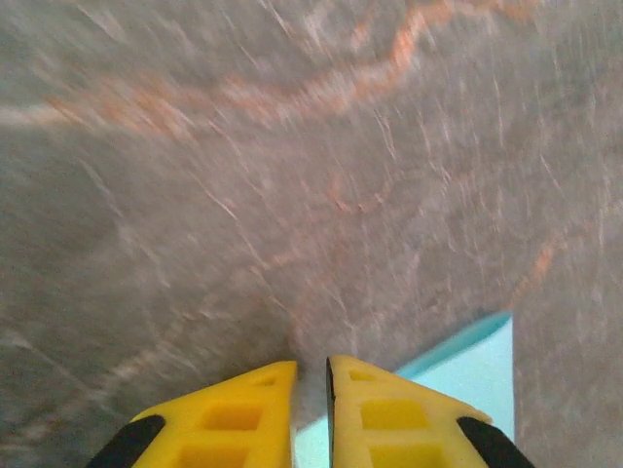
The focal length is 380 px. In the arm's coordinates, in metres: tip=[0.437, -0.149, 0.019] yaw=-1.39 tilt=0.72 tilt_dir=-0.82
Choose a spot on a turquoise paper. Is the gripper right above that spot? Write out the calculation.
Turquoise paper: at (468, 368)
Spot straight below the gripper: (301, 370)
Offset right in the image ≈ 0.068 m
Offset up in the image ≈ -0.018 m
Image right, in the arm's axes = (cos(yaw), sin(yaw)) = (cos(-1.39), sin(-1.39)) = (0.180, -0.984)
Image up, in the arm's axes = (-sin(yaw), cos(yaw)) = (0.984, 0.180)
Move = offset right * image right + offset up * image up = 0.068 * (0.180, -0.984) + (-0.018) * (0.984, 0.180) = (-0.005, -0.070) m
Target = tip + move = (0.437, -0.149) + (-0.005, -0.070) = (0.432, -0.219) m
Length of the move = sqrt((-0.005)^2 + (-0.070)^2) = 0.070 m
Lined up (within 0.02 m)? 0.070 >= 0.02, so no
